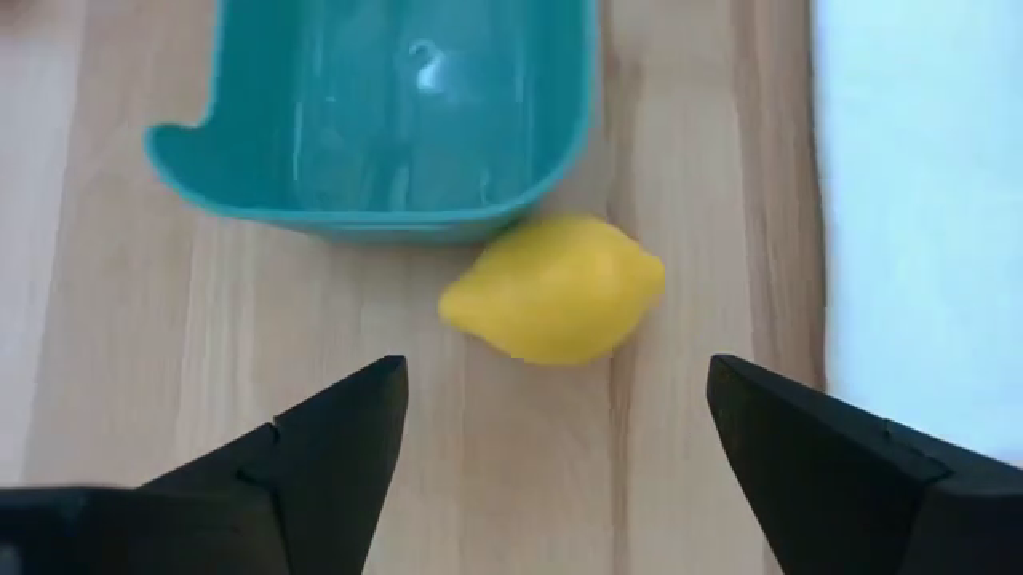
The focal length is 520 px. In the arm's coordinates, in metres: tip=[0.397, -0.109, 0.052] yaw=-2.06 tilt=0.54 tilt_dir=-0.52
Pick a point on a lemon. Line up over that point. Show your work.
Lemon: pixel (560, 288)
Going straight down, the gripper lands at: (545, 386)
Offset right in the image ≈ 0.001 m
Offset up in the image ≈ 0.023 m
Image right, in the arm's axes = (cos(yaw), sin(yaw)) = (cos(-2.06), sin(-2.06)) = (-0.470, -0.883)
Image up, in the arm's axes = (-sin(yaw), cos(yaw)) = (0.883, -0.470)
Move = offset right × image right + offset up × image up = 0.001 × (-0.470, -0.883) + 0.023 × (0.883, -0.470) = (0.020, -0.012) m
Goal = tip + move = (0.397, -0.109) + (0.020, -0.012) = (0.417, -0.121) m
Distance to move = √(0.020² + (-0.012)²) = 0.023 m
Lined up already (within 0.02 m)? 0.023 ≥ 0.02, so no
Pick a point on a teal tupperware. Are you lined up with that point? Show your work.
Teal tupperware: pixel (392, 130)
Going straight down, the gripper lands at: (545, 386)
Offset right in the image ≈ -0.051 m
Offset up in the image ≈ 0.085 m
Image right, in the arm's axes = (cos(yaw), sin(yaw)) = (cos(-2.06), sin(-2.06)) = (-0.470, -0.883)
Image up, in the arm's axes = (-sin(yaw), cos(yaw)) = (0.883, -0.470)
Move = offset right × image right + offset up × image up = -0.051 × (-0.470, -0.883) + 0.085 × (0.883, -0.470) = (0.099, 0.005) m
Goal = tip + move = (0.397, -0.109) + (0.099, 0.005) = (0.496, -0.104) m
Distance to move = √(0.099² + 0.005²) = 0.099 m
Lined up (within 0.02 m)? 0.099 ≥ 0.02, so no
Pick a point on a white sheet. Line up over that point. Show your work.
White sheet: pixel (918, 58)
Going straight down, the gripper lands at: (545, 386)
Offset right in the image ≈ 0.124 m
Offset up in the image ≈ 0.106 m
Image right, in the arm's axes = (cos(yaw), sin(yaw)) = (cos(-2.06), sin(-2.06)) = (-0.470, -0.883)
Image up, in the arm's axes = (-sin(yaw), cos(yaw)) = (0.883, -0.470)
Move = offset right × image right + offset up × image up = 0.124 × (-0.470, -0.883) + 0.106 × (0.883, -0.470) = (0.035, -0.159) m
Goal = tip + move = (0.397, -0.109) + (0.035, -0.159) = (0.432, -0.268) m
Distance to move = √(0.035² + (-0.159)²) = 0.163 m
Lined up already (within 0.02 m)? 0.163 ≥ 0.02, so no
